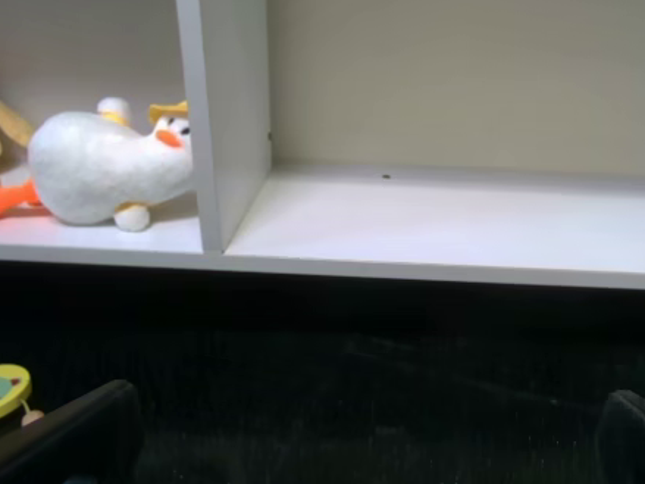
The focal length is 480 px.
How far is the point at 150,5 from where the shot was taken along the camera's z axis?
16.26 inches

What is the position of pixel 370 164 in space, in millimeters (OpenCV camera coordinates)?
(49, -77, 472)

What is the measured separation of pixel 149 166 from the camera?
0.318 m

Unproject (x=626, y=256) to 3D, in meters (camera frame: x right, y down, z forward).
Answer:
(0.205, 0.010, 0.305)

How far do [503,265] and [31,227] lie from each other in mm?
312

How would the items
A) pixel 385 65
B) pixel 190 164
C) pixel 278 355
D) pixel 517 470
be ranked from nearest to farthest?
1. pixel 517 470
2. pixel 190 164
3. pixel 278 355
4. pixel 385 65

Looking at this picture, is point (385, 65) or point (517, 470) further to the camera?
point (385, 65)

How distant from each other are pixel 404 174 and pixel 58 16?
32.3cm

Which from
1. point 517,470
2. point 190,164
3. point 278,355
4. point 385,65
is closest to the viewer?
point 517,470

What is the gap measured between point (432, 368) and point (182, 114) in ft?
0.814

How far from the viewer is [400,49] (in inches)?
16.60

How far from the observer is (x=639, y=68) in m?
0.402

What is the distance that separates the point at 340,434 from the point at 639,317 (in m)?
0.287

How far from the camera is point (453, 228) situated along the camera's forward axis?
34.6 cm

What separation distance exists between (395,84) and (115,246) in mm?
273

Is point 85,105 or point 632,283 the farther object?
point 85,105

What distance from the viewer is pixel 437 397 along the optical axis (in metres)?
0.323

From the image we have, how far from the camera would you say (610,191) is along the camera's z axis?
407 millimetres

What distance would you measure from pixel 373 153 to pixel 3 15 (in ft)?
1.094

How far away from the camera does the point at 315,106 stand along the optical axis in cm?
45.3

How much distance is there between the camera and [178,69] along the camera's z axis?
435 millimetres

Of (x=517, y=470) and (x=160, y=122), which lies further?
(x=160, y=122)

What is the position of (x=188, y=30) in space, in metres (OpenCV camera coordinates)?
(-0.071, -0.114, 0.268)
